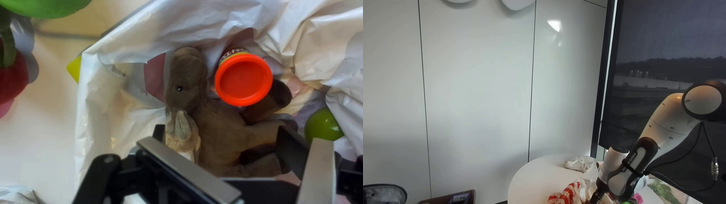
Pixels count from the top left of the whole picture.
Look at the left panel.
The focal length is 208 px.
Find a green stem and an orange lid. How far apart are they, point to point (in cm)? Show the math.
Green stem: at (8, 49), depth ≈ 20.3 cm
Orange lid: at (243, 79), depth ≈ 19.0 cm
Gap in the image plane ≈ 22.7 cm
Depth gap = 20.3 - 19.0 = 1.3 cm
Distance = sqrt(gap in the image plane^2 + depth gap^2) = sqrt(22.7^2 + 1.3^2) = 22.7 cm
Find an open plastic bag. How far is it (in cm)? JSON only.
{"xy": [96, 113], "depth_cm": 18.8}
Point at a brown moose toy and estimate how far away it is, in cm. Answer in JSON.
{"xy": [220, 130], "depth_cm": 22.5}
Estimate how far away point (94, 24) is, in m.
0.226
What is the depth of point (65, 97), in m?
0.283
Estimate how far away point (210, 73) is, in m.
0.225
